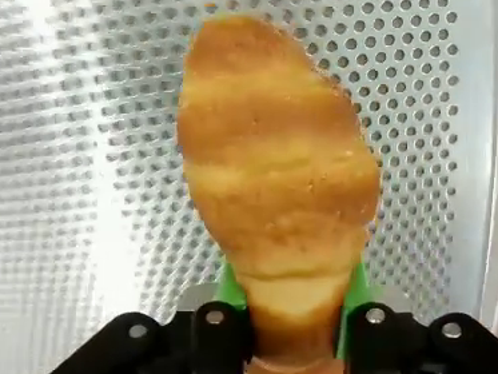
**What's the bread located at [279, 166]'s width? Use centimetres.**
4.2 centimetres

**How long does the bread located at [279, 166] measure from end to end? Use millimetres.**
Best guess, 86 millimetres.

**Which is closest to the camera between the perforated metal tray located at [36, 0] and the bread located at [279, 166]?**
The bread sits closer.

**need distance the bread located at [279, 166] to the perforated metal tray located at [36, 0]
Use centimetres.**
I'd say 13.5 centimetres.

